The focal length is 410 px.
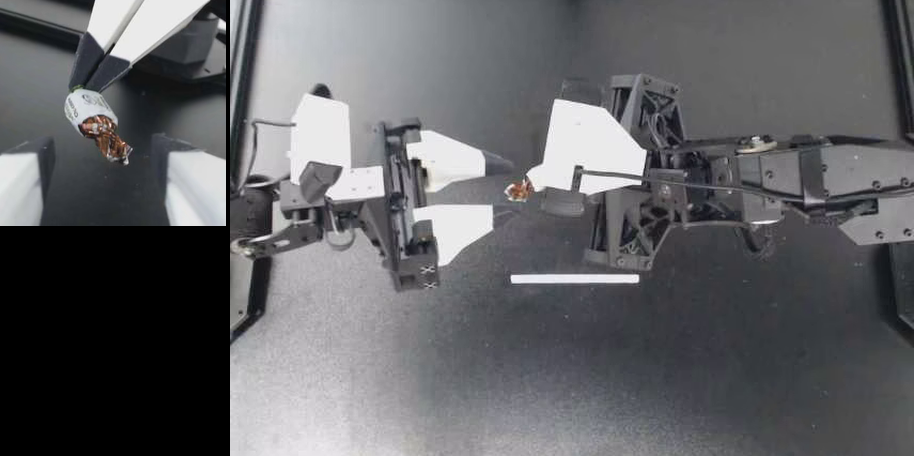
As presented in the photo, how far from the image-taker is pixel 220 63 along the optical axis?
0.65m

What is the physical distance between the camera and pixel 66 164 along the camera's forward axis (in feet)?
1.44

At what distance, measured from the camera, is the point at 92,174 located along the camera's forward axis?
436mm

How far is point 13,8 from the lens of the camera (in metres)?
0.71

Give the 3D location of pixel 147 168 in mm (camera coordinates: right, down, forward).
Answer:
(38, 63, 458)

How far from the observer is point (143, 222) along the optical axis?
397mm

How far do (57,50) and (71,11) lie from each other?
0.14 m

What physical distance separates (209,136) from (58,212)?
0.23 meters

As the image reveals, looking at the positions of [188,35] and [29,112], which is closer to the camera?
[29,112]

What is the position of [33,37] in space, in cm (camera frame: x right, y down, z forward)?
(-12.4, -11.9, 64.6)

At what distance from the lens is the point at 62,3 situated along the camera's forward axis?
0.76 metres

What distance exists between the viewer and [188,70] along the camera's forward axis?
611 millimetres

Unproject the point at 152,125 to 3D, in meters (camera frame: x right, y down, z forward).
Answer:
(0.050, 0.016, 0.523)

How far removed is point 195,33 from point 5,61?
27.2cm

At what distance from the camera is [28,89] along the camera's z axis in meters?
0.53

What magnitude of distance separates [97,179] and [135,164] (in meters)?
0.05

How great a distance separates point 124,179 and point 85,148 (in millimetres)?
60

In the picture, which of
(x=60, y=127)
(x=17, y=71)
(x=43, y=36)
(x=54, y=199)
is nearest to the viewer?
(x=54, y=199)

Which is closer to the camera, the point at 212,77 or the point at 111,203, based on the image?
the point at 111,203

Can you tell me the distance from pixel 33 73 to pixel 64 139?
13.8 cm

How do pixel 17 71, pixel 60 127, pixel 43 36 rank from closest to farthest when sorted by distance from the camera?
pixel 60 127 < pixel 17 71 < pixel 43 36

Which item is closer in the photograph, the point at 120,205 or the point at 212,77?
the point at 120,205

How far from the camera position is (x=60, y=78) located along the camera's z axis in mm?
569
